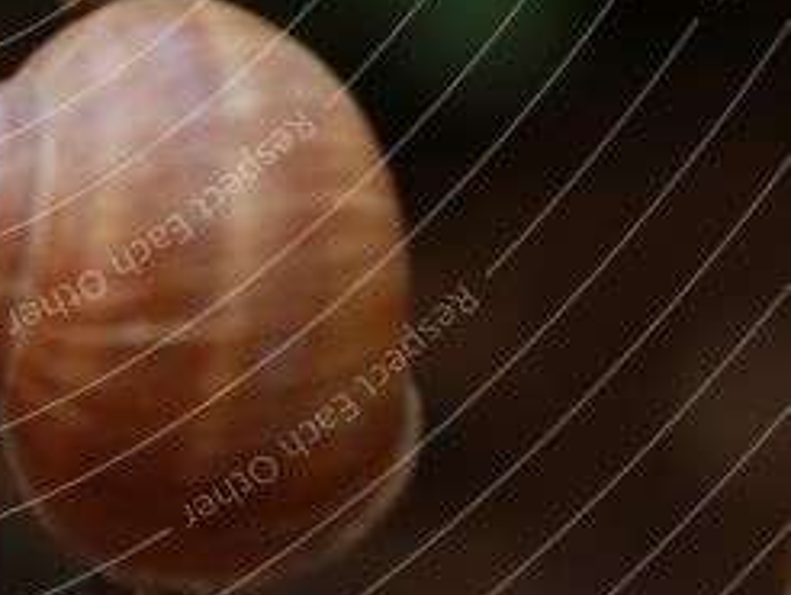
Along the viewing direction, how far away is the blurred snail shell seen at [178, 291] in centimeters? 27.0
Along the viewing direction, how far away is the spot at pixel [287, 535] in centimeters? 27.8
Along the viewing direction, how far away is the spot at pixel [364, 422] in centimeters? 27.6
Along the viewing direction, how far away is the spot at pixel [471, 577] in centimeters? 45.0
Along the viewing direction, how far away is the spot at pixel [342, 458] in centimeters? 27.7
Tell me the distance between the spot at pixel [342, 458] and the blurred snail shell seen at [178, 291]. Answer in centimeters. 1.6
